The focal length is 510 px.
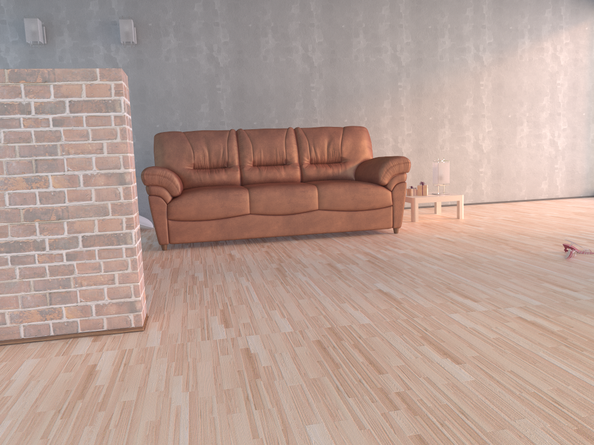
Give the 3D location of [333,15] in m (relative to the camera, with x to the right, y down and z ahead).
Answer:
(0.41, -2.32, 5.76)

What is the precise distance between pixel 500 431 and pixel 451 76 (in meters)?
5.52

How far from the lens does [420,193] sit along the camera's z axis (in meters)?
5.20

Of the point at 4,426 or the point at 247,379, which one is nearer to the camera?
the point at 4,426

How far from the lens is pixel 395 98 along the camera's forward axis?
6.02 m

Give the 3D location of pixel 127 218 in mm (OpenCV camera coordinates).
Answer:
(-680, -15, 2063)

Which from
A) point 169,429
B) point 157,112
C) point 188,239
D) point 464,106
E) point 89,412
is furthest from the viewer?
point 464,106

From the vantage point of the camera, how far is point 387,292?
2553 mm

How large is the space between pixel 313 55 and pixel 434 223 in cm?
238

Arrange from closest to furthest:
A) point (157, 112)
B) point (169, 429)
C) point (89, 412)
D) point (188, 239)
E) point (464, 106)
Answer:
point (169, 429), point (89, 412), point (188, 239), point (157, 112), point (464, 106)

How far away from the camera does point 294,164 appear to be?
4774mm

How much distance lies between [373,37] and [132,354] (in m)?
5.01

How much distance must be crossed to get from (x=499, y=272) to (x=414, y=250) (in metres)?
0.79

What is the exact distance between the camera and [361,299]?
8.07 feet

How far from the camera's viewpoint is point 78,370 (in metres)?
1.75

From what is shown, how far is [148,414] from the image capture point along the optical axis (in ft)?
4.67

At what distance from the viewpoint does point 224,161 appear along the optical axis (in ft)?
15.4

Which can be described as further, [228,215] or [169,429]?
[228,215]

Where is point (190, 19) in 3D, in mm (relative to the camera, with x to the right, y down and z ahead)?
(-1130, -2153, 5463)

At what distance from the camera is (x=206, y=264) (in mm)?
3418

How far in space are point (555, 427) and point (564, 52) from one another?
6.34 m

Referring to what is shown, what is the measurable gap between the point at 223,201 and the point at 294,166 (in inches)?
39.3

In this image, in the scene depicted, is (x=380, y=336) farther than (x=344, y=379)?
Yes
